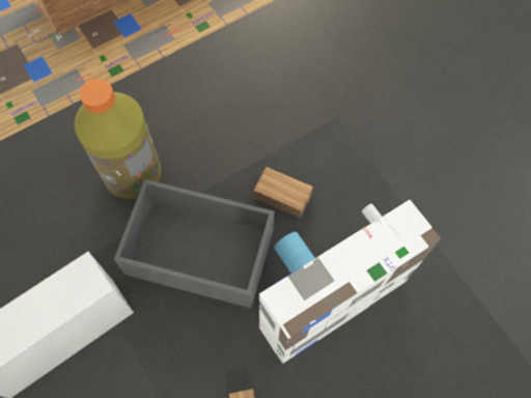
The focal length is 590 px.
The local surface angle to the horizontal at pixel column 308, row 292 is 0 degrees.
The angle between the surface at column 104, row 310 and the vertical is 0 degrees.
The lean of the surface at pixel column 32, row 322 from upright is 90 degrees.
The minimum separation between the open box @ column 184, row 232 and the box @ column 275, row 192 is 26 mm.
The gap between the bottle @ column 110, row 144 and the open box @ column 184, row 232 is 10 mm.
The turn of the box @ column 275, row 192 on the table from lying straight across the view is 25 degrees.
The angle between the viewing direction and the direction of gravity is 24 degrees.
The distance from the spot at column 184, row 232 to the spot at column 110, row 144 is 142 mm.
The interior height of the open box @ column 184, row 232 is 50 mm.
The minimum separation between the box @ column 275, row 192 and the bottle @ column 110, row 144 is 115 mm.
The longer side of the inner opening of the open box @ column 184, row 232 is 136 mm.
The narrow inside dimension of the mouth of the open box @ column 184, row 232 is 86 mm.
